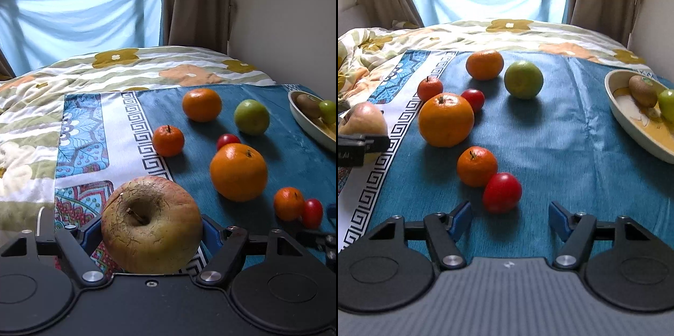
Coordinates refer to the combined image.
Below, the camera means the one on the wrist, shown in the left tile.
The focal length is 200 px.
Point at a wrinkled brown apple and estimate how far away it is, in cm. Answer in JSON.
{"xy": [151, 227], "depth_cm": 11.3}
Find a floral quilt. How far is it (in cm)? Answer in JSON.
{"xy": [8, 127], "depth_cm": 63.1}
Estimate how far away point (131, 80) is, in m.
0.771
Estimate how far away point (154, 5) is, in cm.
113.7
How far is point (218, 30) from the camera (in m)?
1.219
